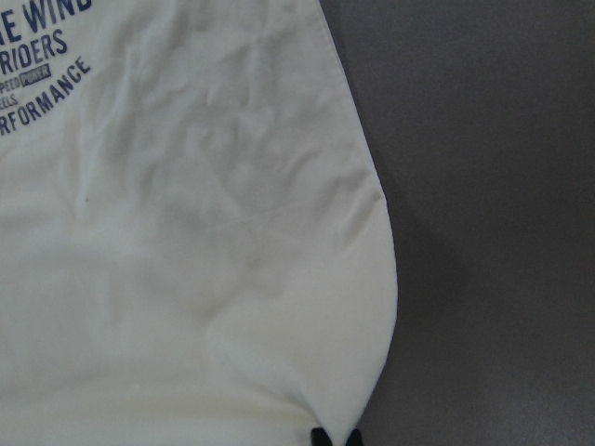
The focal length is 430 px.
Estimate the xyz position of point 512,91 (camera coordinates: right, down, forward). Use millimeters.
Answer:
(95, -58, 191)

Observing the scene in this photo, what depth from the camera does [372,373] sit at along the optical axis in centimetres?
18.8

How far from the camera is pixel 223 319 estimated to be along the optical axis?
21.9 centimetres

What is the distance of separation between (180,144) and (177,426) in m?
0.15

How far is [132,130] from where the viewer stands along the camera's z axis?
221mm

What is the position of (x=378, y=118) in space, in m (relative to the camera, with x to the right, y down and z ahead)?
(0.038, -0.049, 0.202)

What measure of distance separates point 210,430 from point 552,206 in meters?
0.20

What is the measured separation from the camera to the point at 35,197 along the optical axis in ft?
0.77

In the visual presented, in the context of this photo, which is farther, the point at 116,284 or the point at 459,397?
the point at 116,284

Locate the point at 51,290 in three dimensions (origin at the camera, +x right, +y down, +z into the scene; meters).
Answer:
(-0.135, 0.038, 0.234)

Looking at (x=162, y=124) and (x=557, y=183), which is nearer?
(x=557, y=183)

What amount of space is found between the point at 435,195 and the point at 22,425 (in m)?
0.26

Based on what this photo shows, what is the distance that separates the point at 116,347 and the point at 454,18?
23.3 centimetres

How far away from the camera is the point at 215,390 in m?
0.22

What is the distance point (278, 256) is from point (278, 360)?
0.05 meters

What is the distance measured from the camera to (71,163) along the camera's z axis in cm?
22.9

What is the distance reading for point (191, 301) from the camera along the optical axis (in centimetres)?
22.1

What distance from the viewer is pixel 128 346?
22.8 cm

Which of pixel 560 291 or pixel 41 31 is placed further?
pixel 41 31

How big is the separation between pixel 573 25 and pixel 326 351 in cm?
18.0

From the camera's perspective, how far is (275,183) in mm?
211
